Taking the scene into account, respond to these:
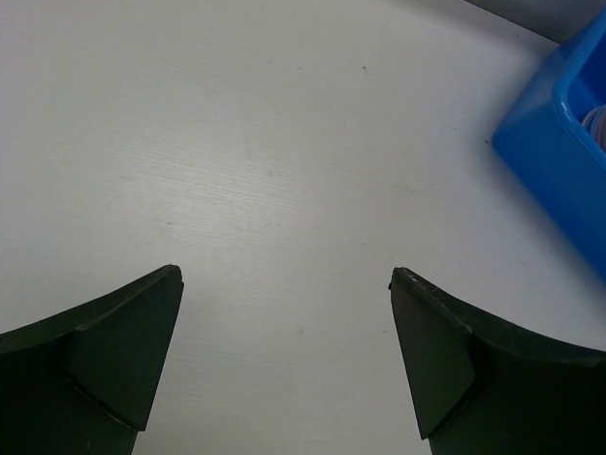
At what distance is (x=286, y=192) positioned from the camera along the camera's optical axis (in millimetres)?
414

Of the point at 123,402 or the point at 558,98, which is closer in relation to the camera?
the point at 123,402

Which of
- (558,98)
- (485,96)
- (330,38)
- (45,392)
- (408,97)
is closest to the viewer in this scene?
(45,392)

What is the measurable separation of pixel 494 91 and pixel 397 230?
11.22 inches

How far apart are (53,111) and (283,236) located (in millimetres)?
245

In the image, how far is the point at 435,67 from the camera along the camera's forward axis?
0.526 meters

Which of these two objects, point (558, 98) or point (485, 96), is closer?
point (558, 98)

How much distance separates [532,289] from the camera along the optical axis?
52.5cm

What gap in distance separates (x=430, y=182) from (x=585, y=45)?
235 mm

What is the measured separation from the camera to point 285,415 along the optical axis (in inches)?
14.75

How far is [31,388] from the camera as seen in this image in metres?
0.068

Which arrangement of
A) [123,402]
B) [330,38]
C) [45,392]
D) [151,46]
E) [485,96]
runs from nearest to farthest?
[45,392], [123,402], [151,46], [330,38], [485,96]

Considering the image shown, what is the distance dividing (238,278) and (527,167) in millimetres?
419

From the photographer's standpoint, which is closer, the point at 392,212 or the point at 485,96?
the point at 392,212

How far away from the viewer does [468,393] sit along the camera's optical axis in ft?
0.261

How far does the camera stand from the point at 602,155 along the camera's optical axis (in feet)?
1.405

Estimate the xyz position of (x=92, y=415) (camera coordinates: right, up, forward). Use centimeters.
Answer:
(-5.0, -4.4, 8.7)

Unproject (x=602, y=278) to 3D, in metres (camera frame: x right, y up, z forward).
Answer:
(0.452, -0.078, 0.573)

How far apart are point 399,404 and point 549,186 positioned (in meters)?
0.352

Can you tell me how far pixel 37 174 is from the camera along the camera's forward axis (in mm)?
329

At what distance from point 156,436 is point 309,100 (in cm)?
37.7

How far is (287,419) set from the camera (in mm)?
375

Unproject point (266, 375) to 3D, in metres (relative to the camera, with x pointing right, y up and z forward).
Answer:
(-0.037, -0.147, 0.374)
